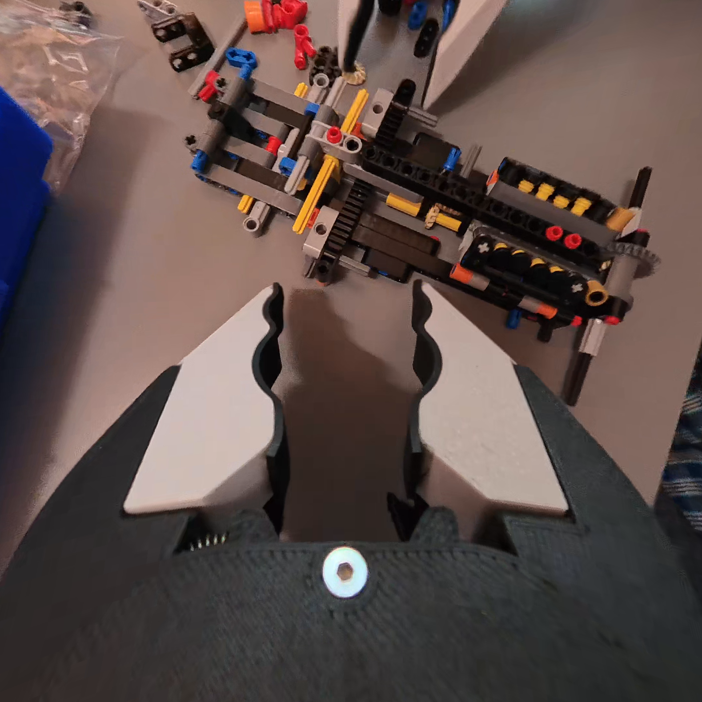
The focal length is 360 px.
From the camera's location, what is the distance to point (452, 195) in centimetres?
15.1

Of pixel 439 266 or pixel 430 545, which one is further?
pixel 439 266

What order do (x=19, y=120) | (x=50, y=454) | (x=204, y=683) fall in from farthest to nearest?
1. (x=50, y=454)
2. (x=19, y=120)
3. (x=204, y=683)

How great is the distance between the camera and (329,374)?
0.535ft

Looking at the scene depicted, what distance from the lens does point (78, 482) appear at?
0.066 metres

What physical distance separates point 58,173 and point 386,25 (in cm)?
18.8

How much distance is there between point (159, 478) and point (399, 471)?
112mm

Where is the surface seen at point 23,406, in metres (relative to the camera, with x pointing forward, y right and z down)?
(0.153, -0.139, 0.023)

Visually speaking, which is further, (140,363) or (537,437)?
(140,363)

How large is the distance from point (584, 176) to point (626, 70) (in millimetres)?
75

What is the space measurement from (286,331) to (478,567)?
0.418 feet

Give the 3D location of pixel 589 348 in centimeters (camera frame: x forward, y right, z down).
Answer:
(15.9, 10.5, -0.2)

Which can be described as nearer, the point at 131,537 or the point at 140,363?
the point at 131,537

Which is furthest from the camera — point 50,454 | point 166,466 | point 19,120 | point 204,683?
point 50,454

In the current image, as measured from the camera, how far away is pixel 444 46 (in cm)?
14.6

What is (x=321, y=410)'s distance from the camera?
16.1cm

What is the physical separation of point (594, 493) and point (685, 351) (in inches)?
6.45

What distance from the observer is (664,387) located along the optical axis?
0.172 meters

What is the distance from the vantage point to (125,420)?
78 millimetres

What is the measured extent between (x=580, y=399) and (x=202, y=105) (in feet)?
0.771

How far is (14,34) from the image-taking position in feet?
0.519

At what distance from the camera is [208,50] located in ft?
0.567

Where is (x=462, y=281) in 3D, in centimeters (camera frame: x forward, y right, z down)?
(16.1, 5.1, -3.2)
